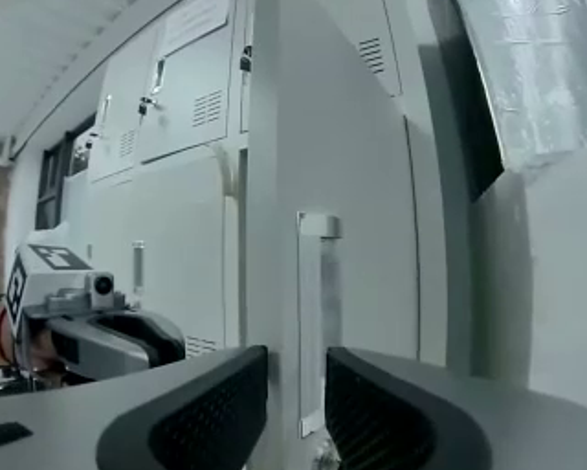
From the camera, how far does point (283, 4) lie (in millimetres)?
116

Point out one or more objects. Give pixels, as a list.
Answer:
- handle [316,285]

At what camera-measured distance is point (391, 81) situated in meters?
0.32

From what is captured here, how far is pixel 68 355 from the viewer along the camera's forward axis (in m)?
0.17

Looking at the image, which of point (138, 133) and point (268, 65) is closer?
point (268, 65)

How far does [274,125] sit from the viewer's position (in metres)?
0.11

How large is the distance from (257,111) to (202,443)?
0.13 metres

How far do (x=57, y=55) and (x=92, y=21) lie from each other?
64.9 cm

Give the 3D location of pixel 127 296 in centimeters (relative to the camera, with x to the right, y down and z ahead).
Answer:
(-37.1, 14.3, 56.8)

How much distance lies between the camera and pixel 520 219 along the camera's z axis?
0.23 metres

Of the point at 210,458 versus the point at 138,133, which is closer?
the point at 210,458

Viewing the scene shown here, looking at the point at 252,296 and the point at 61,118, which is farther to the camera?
the point at 61,118

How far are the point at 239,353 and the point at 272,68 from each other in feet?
0.41

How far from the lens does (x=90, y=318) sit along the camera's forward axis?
0.20 metres

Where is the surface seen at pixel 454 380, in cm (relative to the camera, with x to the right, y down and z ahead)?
(5.0, 4.7, 7.6)

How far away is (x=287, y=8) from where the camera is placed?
116 millimetres

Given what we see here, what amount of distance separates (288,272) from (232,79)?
458mm

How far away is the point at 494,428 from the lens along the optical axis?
4.8 centimetres
